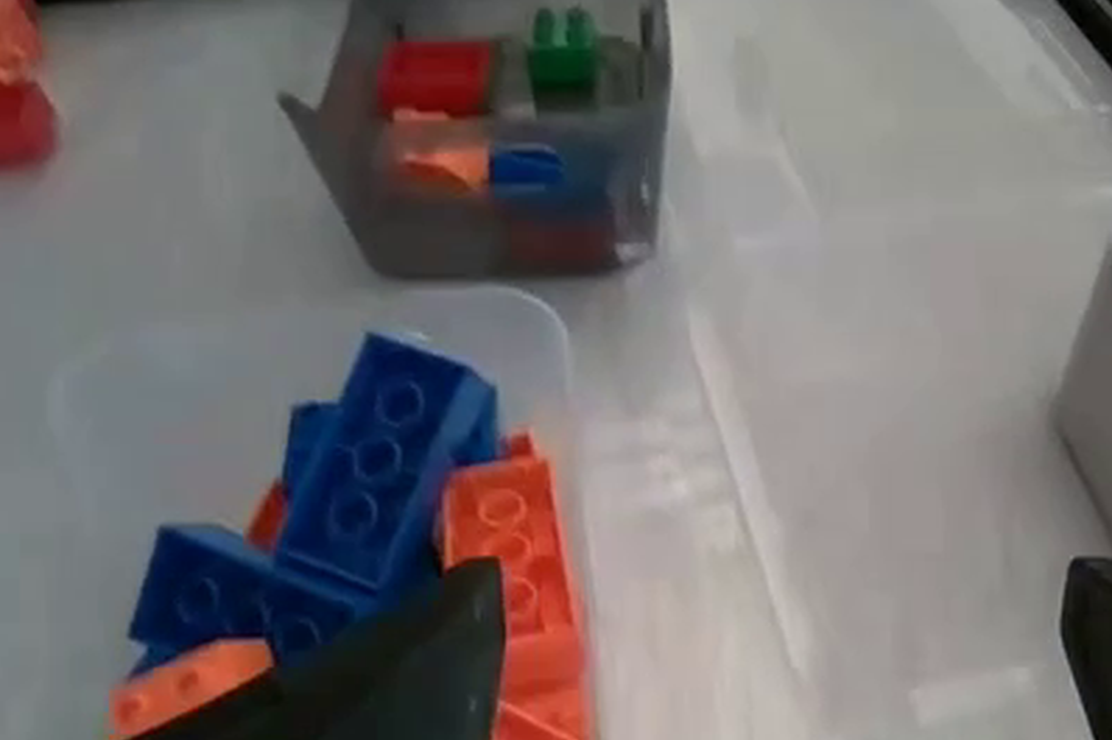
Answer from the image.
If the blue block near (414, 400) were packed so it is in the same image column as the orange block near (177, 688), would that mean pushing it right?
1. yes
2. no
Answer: 2
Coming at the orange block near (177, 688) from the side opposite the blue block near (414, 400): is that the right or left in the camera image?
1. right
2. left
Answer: 2
